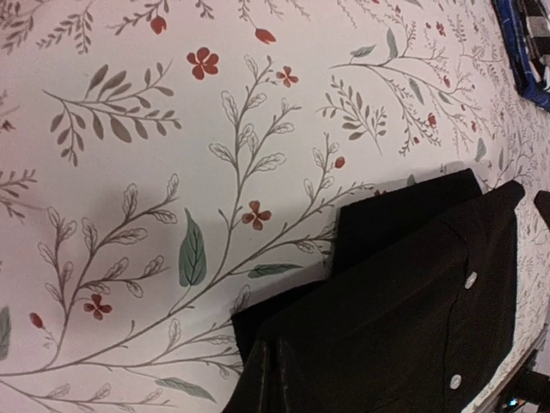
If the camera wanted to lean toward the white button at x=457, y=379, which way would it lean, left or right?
Right.
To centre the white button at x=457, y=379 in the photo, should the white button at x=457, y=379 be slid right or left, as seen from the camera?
Left.
